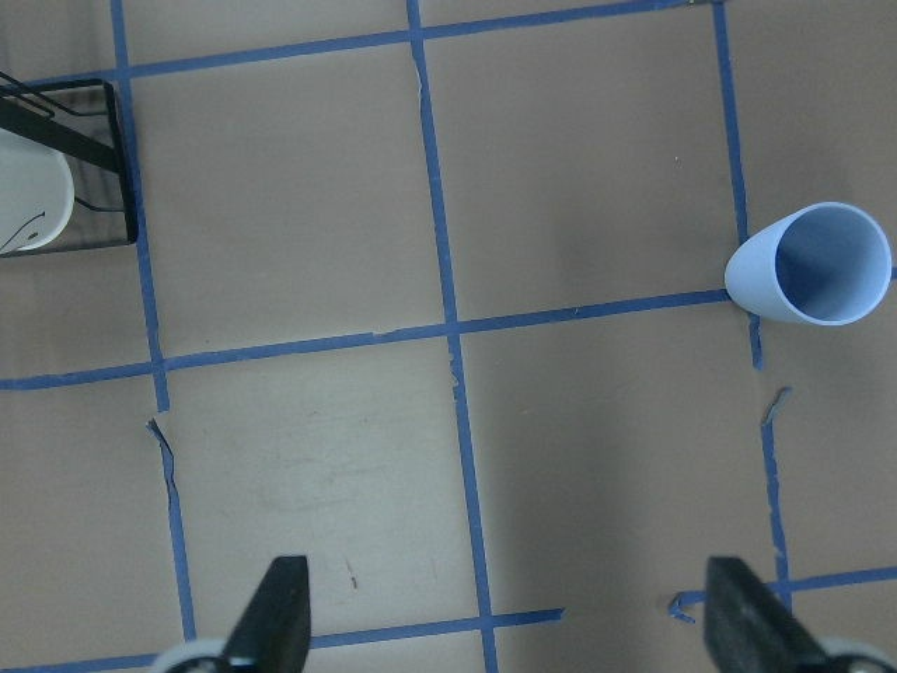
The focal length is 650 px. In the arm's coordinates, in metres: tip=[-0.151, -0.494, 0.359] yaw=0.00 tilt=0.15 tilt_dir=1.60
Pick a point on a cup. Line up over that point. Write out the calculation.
Cup: pixel (817, 267)
Where the gripper would land: (475, 428)
Gap right in the image ≈ 0.259 m
Gap up in the image ≈ 0.118 m
Image right, in the arm's axes = (cos(yaw), sin(yaw)) = (cos(0.00), sin(0.00)) = (1.000, 0.000)
Image up, in the arm's axes = (-sin(yaw), cos(yaw)) = (0.000, 1.000)
Move = gap right * image right + gap up * image up = 0.259 * (1.000, 0.000) + 0.118 * (0.000, 1.000) = (0.259, 0.118) m
New position = tip + move = (-0.151, -0.494) + (0.259, 0.118) = (0.108, -0.376) m
Distance to move = sqrt(0.259^2 + 0.118^2) = 0.285 m
Lined up before moving (within 0.02 m)? 0.285 >= 0.02, so no
